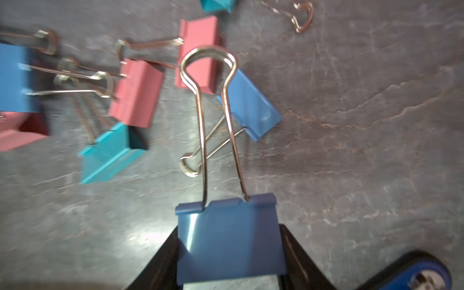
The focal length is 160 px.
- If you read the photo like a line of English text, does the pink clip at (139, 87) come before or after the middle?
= before
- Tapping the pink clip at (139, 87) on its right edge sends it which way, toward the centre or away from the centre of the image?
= away from the centre
